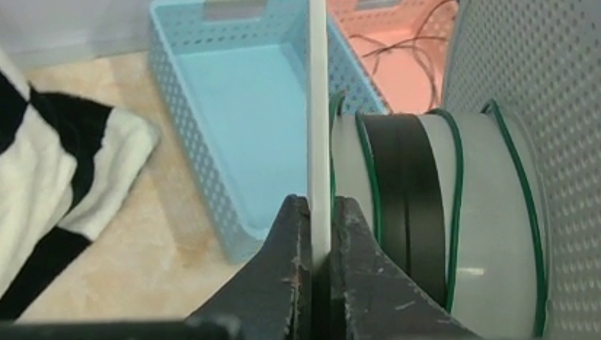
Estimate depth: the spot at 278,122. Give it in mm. about 734 mm
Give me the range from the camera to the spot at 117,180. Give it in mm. about 614 mm
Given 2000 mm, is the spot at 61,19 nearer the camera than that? yes
